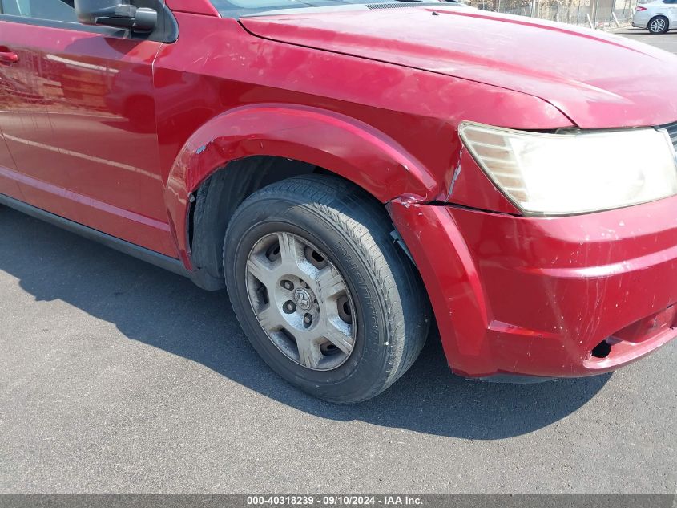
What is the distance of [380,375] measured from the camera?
2.11m

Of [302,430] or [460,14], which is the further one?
[460,14]

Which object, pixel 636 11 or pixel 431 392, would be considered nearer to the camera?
pixel 431 392

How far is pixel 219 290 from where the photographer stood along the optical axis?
10.8ft

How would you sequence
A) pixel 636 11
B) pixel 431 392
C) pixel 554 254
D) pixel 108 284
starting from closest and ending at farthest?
1. pixel 554 254
2. pixel 431 392
3. pixel 108 284
4. pixel 636 11

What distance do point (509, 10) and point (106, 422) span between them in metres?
28.5

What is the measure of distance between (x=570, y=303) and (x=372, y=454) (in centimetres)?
88

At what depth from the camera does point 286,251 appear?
7.21ft

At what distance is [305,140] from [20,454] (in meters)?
1.50

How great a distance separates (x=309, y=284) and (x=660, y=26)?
22.2 m

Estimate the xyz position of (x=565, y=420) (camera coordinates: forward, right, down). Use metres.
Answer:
(2.28, 0.86, 0.63)

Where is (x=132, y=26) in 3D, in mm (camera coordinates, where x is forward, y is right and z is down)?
(2324, -797, -880)

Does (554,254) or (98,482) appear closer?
(554,254)

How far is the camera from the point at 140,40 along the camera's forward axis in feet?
7.88

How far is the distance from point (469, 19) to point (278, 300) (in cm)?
145

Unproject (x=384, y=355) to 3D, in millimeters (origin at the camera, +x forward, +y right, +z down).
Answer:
(2057, 156, 348)

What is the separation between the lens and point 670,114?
1.87 metres

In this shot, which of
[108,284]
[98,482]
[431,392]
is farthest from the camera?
[108,284]

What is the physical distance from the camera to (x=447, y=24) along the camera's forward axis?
2410 mm

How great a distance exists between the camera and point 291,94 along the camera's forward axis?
199 centimetres

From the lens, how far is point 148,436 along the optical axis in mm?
2213

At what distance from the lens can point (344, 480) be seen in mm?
2010

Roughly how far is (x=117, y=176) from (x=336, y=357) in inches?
50.7
